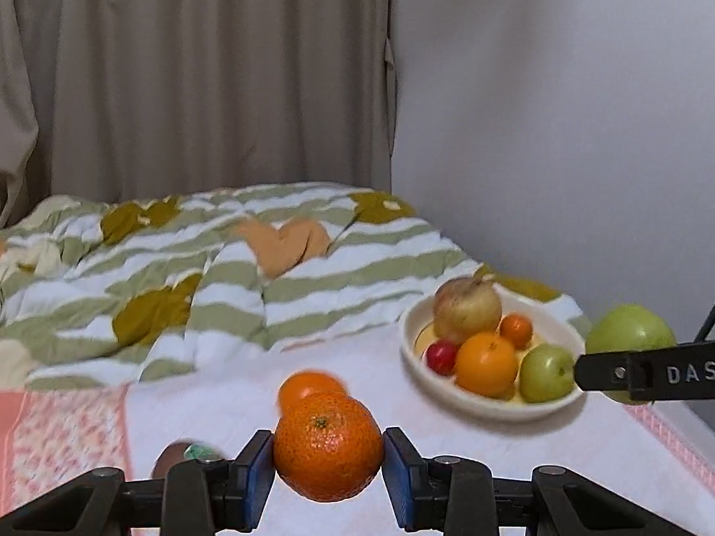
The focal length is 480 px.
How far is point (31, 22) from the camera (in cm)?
91.1
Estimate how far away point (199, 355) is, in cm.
68.5
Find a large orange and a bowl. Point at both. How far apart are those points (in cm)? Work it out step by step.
Large orange: at (328, 445), depth ≈ 13.1 cm
Bowl: at (417, 321), depth ≈ 48.9 cm
Difference across the image ≈ 10.0 cm
Depth difference = 48.9 - 13.1 = 35.8 cm
Total distance = √(difference across the image² + depth difference²) = √(10.0² + 35.8²) = 37.2 cm
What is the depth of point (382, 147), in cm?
148.4
